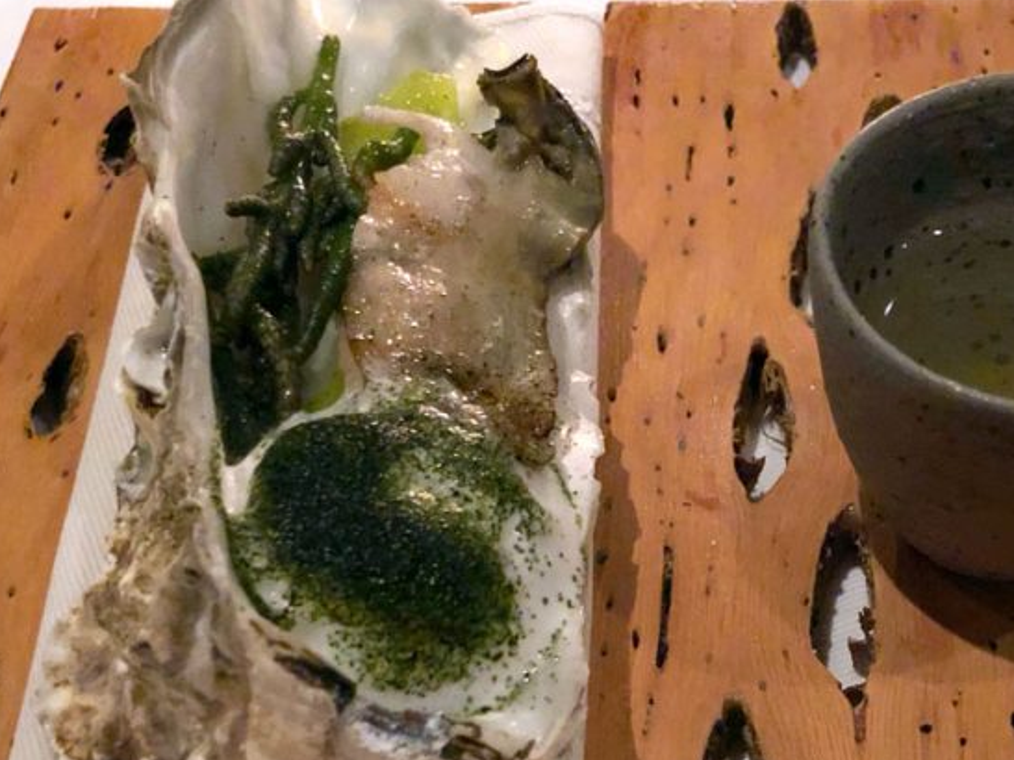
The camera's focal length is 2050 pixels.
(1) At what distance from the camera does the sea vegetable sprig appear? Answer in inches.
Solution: It's 12 inches away.
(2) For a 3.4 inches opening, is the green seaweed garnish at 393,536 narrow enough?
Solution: yep
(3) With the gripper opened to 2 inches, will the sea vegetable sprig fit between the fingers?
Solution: yep
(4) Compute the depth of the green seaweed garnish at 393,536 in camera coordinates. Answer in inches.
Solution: It's 11 inches away.
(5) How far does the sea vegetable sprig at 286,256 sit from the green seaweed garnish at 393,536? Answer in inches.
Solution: Just about 2 inches.
